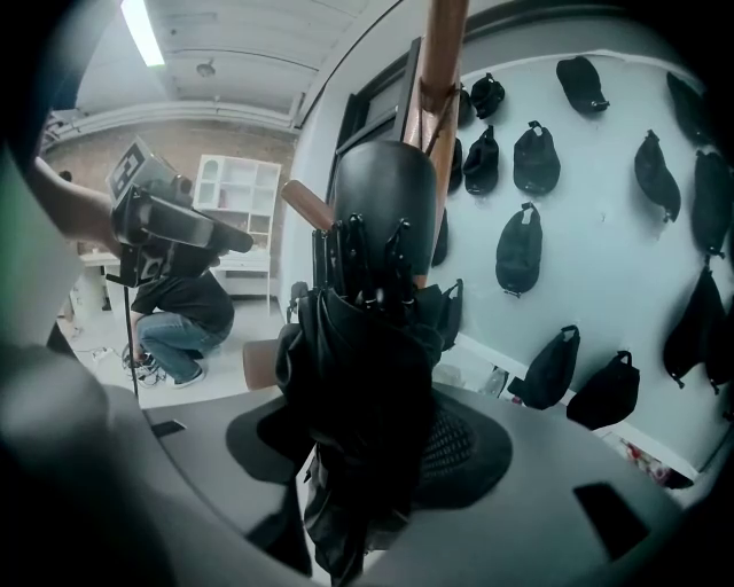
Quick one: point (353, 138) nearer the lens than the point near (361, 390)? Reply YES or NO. NO.
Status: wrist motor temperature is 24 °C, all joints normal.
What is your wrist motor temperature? 24 °C
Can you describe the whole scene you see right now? I'm looking into a bright room through a wide, curved view, with a wooden stand holding dark fabric items in front of me. Many black caps hang on a pale wall to the right. On the left, someone is crouching on the floor near a white shelving unit, and an arm holds a dark device.
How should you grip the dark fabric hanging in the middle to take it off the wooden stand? Pinch it gently and lift it off the peg
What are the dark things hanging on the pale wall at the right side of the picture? Black caps
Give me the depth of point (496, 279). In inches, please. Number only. 19.7
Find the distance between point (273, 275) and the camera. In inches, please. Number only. 90.6
